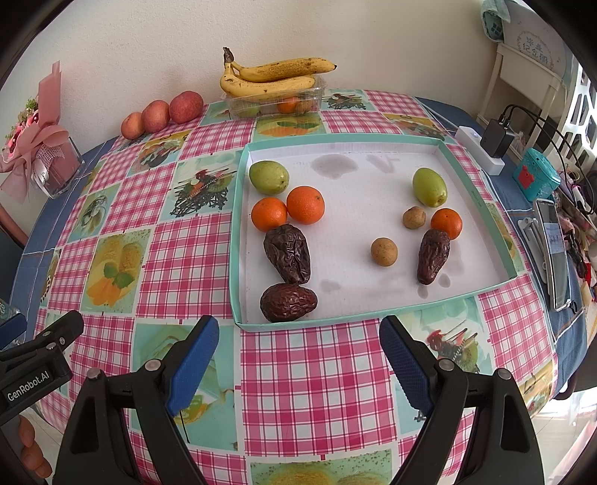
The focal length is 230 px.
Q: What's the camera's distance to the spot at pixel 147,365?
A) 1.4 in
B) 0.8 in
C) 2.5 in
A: C) 2.5 in
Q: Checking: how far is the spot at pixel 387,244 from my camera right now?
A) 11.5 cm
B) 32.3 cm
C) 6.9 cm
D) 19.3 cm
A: D) 19.3 cm
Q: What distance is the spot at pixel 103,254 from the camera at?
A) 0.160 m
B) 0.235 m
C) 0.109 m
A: B) 0.235 m
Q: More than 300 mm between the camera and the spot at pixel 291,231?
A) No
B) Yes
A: A) No
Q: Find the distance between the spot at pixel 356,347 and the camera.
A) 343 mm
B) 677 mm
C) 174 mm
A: C) 174 mm
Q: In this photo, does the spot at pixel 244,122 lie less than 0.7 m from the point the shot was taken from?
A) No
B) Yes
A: B) Yes
